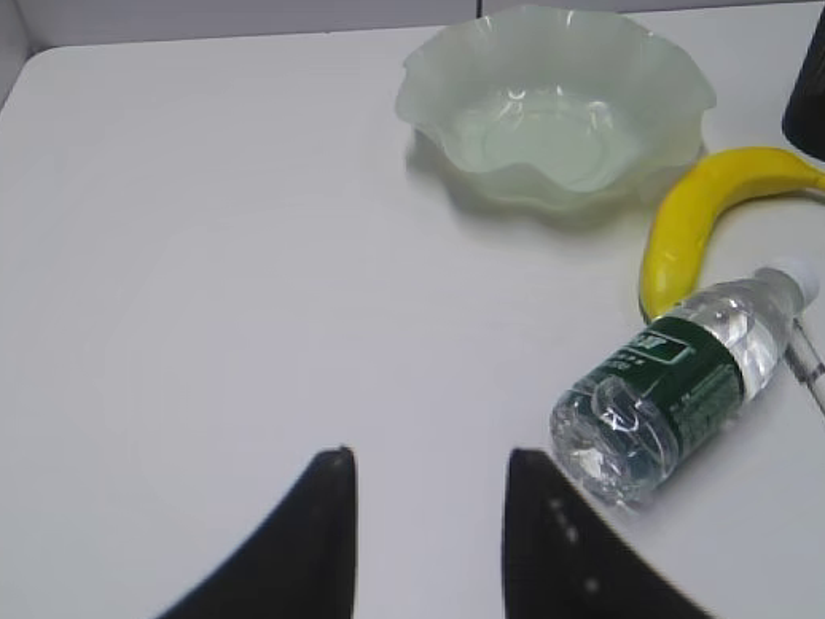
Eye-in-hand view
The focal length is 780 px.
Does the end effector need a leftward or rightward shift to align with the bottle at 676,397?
Right

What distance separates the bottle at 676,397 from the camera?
34.4 cm

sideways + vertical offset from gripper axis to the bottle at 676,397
11.2 cm right; 9.0 cm down

